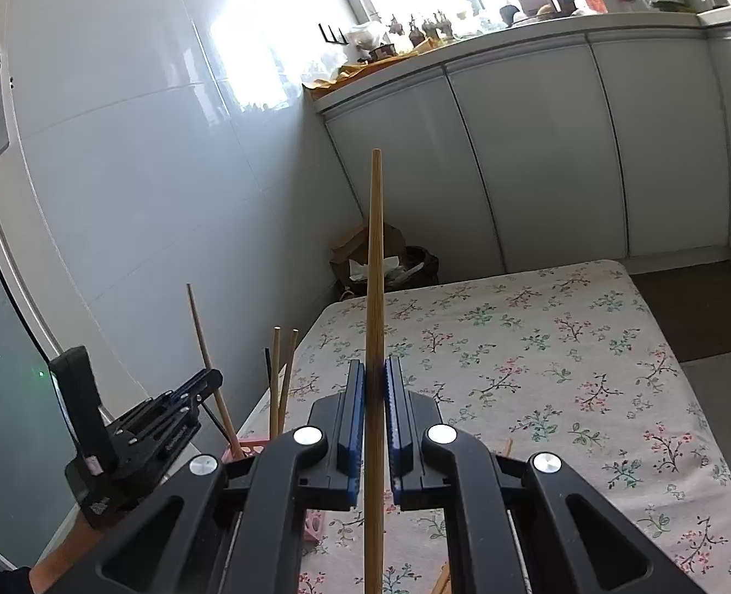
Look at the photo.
distance camera the spot at (583, 66)
(in centimeters) -> approximately 55.2 cm
If I'm looking through this camera, how far away is the spot at (219, 133) (centimeters)? -> approximately 61.3 cm
Which one's further back, the spot at (626, 262) or the spot at (402, 21)? -> the spot at (402, 21)
Based on this photo, what's the distance between the spot at (219, 133) and the spot at (458, 243) (centimeters)? -> approximately 71.9 cm
How far does the spot at (271, 324) sit from the spot at (583, 66) (centimeters)? -> approximately 97.7 cm
